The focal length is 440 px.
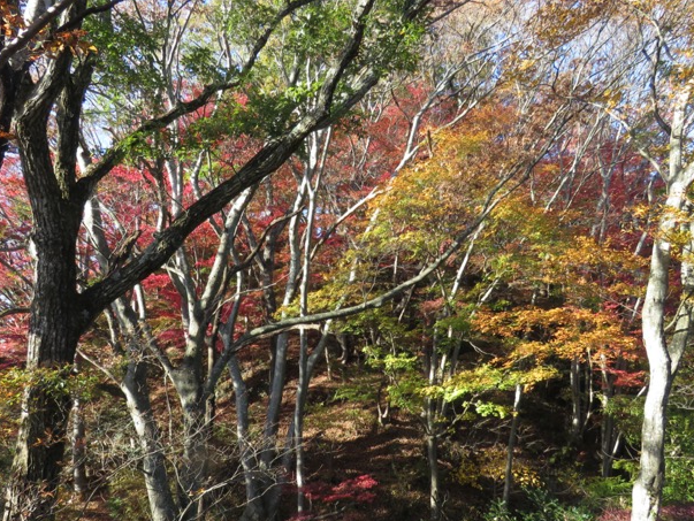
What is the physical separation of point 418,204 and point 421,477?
614 centimetres

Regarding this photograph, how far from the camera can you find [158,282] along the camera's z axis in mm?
9730

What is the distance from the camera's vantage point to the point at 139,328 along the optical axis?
665cm

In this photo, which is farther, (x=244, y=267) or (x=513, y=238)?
(x=513, y=238)

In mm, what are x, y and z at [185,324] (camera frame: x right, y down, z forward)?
(-2754, 1111, 7450)

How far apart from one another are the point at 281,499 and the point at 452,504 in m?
3.60

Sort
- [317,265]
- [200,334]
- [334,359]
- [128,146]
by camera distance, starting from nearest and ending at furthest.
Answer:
[128,146]
[200,334]
[317,265]
[334,359]

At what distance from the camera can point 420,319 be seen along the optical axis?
11151 millimetres

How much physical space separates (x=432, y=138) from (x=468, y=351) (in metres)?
6.93

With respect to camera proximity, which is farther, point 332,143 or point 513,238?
point 332,143

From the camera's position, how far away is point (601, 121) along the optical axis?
12415mm

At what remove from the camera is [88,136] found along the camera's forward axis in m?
7.60

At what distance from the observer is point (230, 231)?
626 centimetres

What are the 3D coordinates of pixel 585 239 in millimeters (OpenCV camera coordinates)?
(4025, -334, 7606)

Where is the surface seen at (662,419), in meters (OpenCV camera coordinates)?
(4.08, 2.07, 5.74)

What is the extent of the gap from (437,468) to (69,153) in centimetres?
868

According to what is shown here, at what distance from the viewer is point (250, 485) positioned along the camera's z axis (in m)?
7.91

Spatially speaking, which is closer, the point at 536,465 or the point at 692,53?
the point at 692,53

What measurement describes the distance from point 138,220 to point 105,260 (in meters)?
2.41

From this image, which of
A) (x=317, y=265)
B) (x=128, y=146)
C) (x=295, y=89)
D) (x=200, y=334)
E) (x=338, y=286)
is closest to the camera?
(x=128, y=146)

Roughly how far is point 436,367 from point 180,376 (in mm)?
5574

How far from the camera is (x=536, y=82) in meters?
9.46

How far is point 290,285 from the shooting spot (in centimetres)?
819
